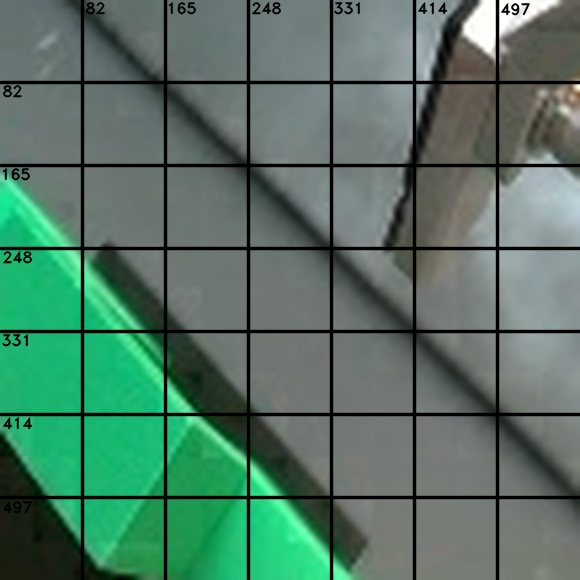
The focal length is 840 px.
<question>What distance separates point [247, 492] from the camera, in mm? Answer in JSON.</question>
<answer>{"result_mm": 225}</answer>
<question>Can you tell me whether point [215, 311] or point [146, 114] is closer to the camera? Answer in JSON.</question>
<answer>{"result": "point [215, 311]"}</answer>
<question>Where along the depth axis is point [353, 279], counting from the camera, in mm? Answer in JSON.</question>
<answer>{"result_mm": 429}</answer>
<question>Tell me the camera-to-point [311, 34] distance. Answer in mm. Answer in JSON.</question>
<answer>{"result_mm": 458}</answer>
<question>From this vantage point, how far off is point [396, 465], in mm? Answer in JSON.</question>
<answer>{"result_mm": 354}</answer>
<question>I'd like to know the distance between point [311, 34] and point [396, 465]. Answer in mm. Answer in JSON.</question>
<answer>{"result_mm": 193}</answer>
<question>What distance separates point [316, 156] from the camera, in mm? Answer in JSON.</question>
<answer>{"result_mm": 441}</answer>
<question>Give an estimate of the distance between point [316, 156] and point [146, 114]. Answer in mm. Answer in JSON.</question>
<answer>{"result_mm": 95}</answer>
